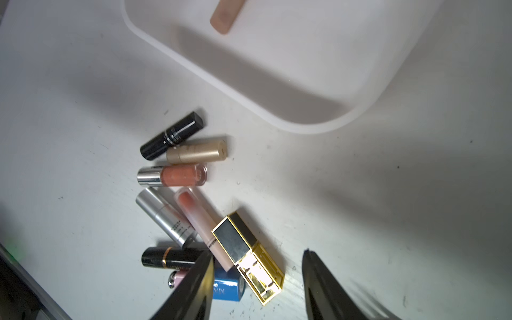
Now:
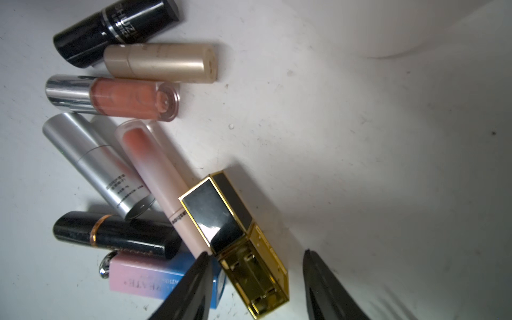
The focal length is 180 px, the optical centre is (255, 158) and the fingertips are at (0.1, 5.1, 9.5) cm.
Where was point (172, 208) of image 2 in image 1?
[208, 238]
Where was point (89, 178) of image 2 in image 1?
[161, 225]
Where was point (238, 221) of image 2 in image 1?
[246, 241]
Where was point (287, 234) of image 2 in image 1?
[280, 249]
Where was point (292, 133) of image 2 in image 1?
[275, 182]
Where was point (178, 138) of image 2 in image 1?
[208, 194]
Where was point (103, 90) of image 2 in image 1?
[167, 173]
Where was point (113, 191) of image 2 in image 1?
[175, 231]
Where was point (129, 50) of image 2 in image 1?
[179, 150]
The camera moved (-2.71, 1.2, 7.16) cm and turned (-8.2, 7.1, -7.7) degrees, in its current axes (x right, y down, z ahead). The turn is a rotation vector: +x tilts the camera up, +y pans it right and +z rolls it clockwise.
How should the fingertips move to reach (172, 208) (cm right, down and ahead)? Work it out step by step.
Match in image 1: (208, 238)
Lens distortion: small
With the camera's turn undone = (208, 238) rotated by (8.2, -7.1, 7.7) degrees = (178, 203)
Shift in x = 178 − 172 = 6 px, too small to triangulate
Estimated depth ≈ 10.6 cm
Right of the camera = (x − centre x) × depth / focal length = (172 − 255) × 10.6 / 180 = -4.9 cm
Down from the camera = (y − centre y) × depth / focal length = (208 − 158) × 10.6 / 180 = 2.9 cm
From the fingertips = (right, down, depth) − fingertips = (-4.9, 2.9, 10.6) − (0.1, 5.1, 9.5) = (-5.0, -2.2, 1.1) cm
Between the fingers? no
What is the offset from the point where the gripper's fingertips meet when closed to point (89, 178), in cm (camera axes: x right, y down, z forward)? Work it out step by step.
Match in image 1: (161, 225)
Lens distortion: small
With the camera's turn undone = (161, 225) rotated by (8.2, -7.1, 7.7) degrees = (128, 186)
Shift in x = 128 − 89 = 39 px
Pixels from centre = 128 − 255 = -127 px
Depth = (focal length × move right − pixels from centre × move ahead) / shift = (180 × (-2.71) − (-127) × 7.16) / 39 = (-487.8 − (-909.32)) / 39 = 421.52 / 39 = 10.8 cm
Right of the camera = (x − centre x) × depth / focal length = (89 − 255) × 10.8 / 180 = -10.0 cm
Down from the camera = (y − centre y) × depth / focal length = (178 − 158) × 10.8 / 180 = 1.2 cm
From the fingertips = (right, down, depth) − fingertips = (-10.0, 1.2, 10.8) − (0.1, 5.1, 9.5) = (-10.1, -3.9, 1.3) cm
Between the fingers? no
